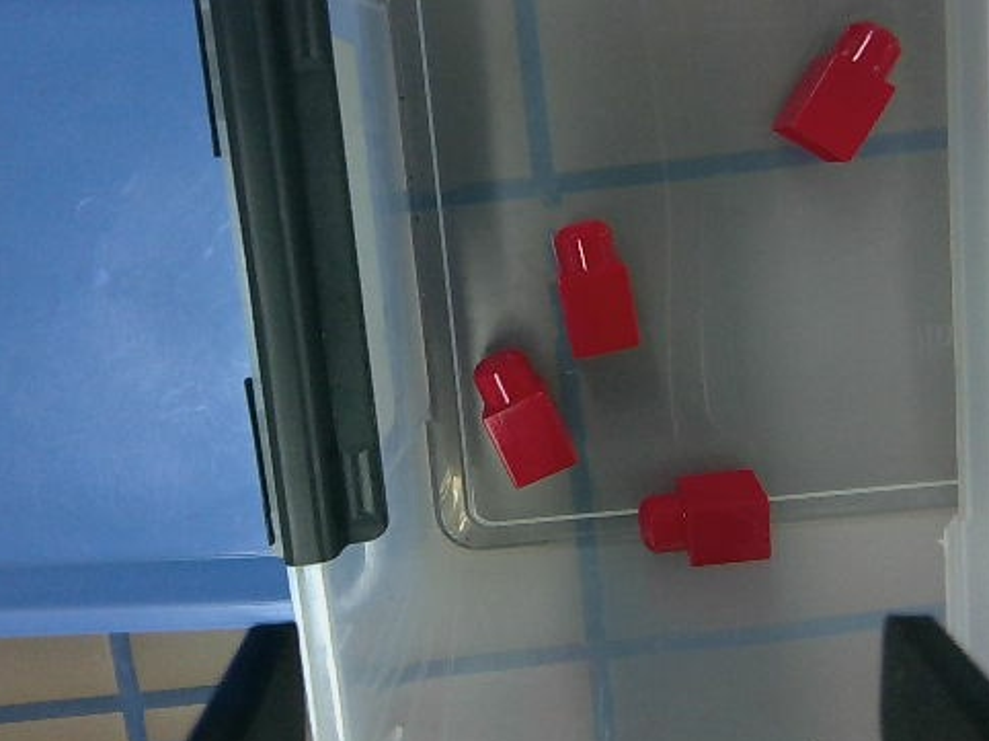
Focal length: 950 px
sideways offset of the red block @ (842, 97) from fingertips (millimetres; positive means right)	124
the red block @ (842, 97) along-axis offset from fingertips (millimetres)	255
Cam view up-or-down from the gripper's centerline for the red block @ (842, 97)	up
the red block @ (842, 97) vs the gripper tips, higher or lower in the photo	higher
